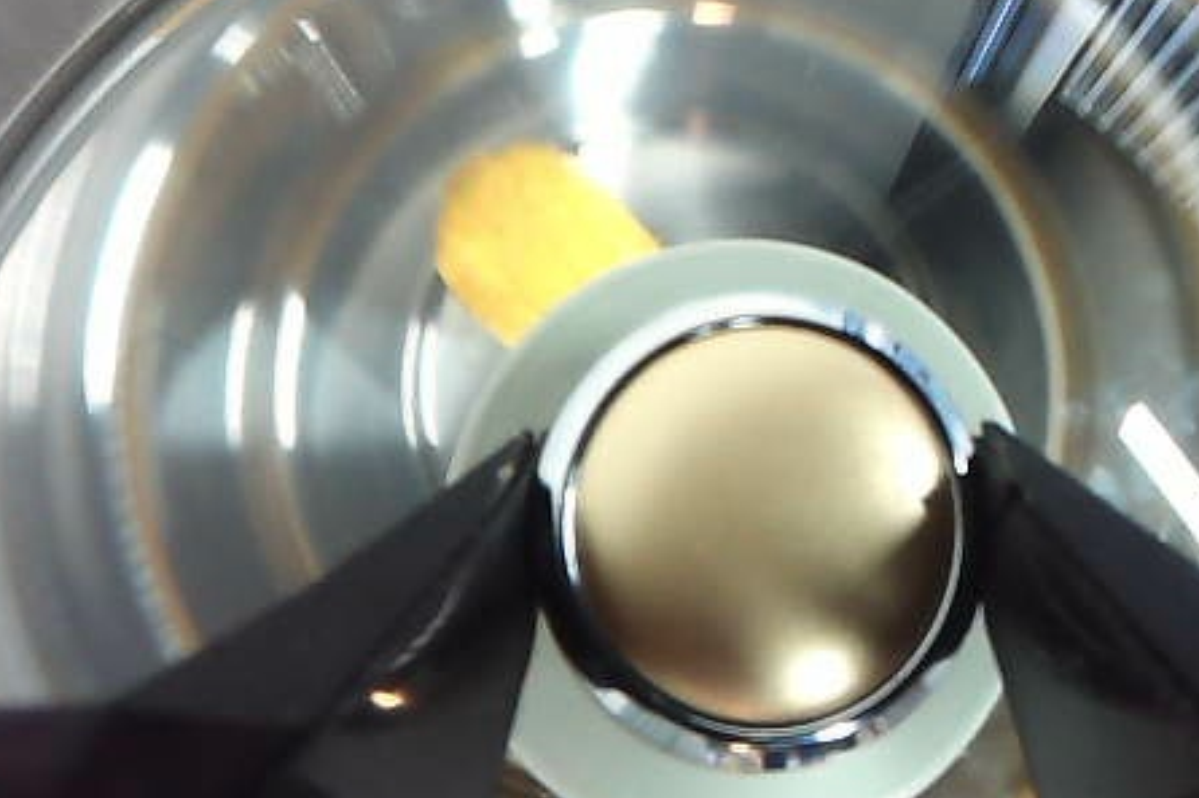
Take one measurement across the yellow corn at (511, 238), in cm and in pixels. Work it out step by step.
Actual size: about 4.1 cm
Edge pixels: (444, 282), (597, 183)
Apparent size = sqrt((597 - 444)^2 + (282 - 183)^2) = 182 px
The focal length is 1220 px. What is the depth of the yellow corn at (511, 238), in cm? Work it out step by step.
Depth = focal length * actual size / apparent size = 1220 * 4.1 / 182 = 27.5 cm
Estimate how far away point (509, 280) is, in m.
0.275
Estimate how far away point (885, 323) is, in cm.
12.9
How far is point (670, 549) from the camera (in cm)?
11.2
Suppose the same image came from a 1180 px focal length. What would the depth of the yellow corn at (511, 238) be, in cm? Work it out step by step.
Depth = focal length * actual size / apparent size = 1180 * 4.1 / 182 = 26.6 cm
